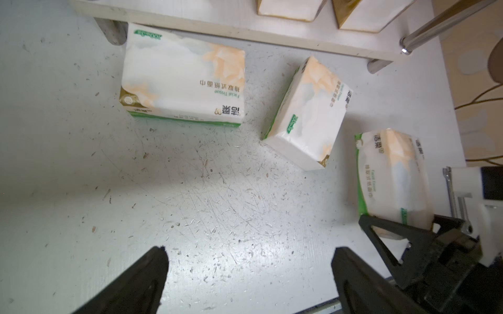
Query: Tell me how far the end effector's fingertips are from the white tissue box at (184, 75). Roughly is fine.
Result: About 0.18 m
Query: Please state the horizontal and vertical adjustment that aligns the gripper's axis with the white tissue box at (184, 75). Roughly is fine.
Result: 0.07 m left / 0.08 m up
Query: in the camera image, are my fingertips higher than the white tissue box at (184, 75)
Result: No
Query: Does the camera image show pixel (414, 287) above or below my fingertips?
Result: Below
